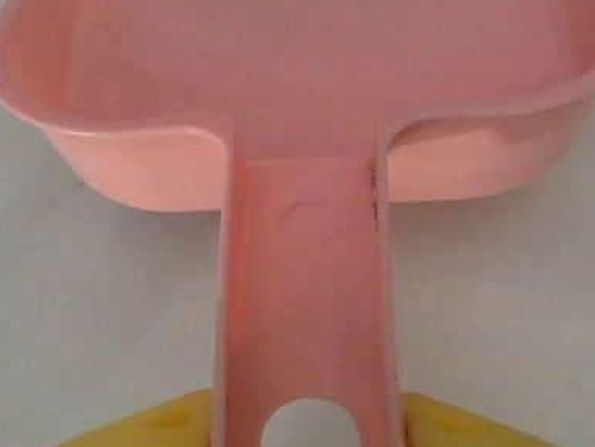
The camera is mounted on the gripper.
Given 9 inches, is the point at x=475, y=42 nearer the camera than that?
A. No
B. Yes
B
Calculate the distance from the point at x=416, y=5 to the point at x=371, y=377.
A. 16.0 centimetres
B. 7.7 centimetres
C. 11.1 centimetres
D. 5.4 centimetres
C
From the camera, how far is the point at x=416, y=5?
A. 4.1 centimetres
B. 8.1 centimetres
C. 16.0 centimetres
C
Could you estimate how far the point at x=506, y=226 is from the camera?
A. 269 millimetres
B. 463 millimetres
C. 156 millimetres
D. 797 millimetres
C
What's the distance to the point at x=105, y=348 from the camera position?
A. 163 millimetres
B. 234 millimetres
A
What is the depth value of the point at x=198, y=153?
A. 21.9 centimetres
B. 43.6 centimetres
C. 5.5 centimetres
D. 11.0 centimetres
D
